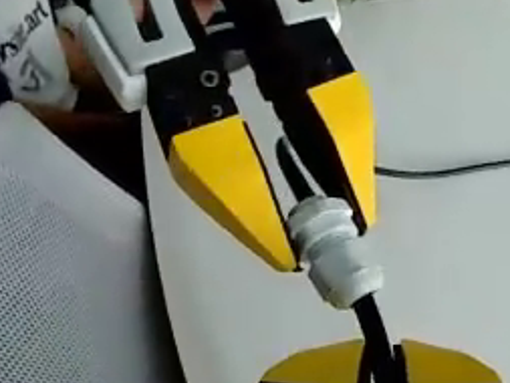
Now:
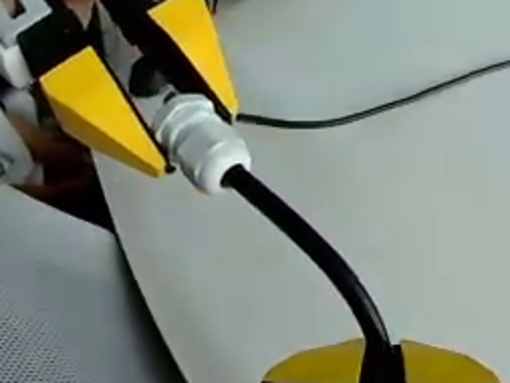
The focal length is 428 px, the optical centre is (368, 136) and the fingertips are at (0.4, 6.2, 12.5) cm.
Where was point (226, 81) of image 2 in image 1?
[371, 189]
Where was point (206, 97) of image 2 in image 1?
[348, 204]
